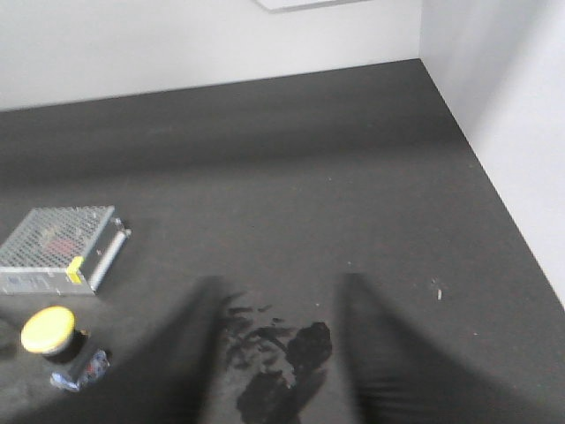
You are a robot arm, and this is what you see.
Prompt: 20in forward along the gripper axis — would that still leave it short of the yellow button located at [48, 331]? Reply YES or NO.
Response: NO

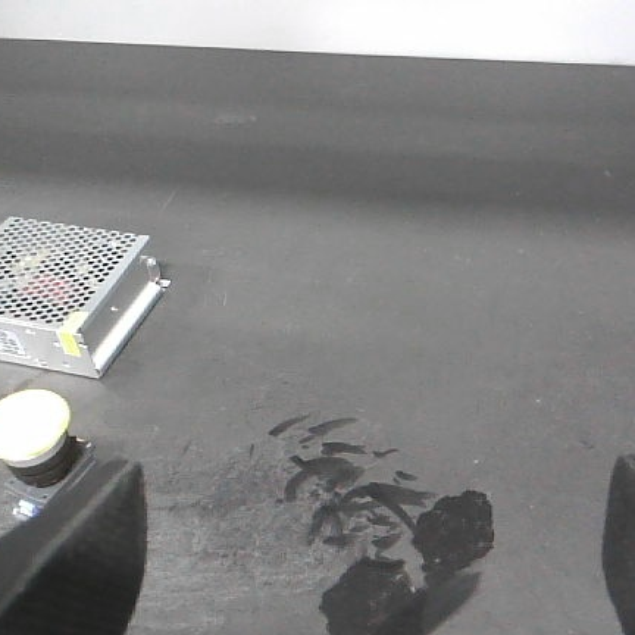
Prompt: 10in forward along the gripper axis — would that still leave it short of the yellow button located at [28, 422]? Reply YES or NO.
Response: NO

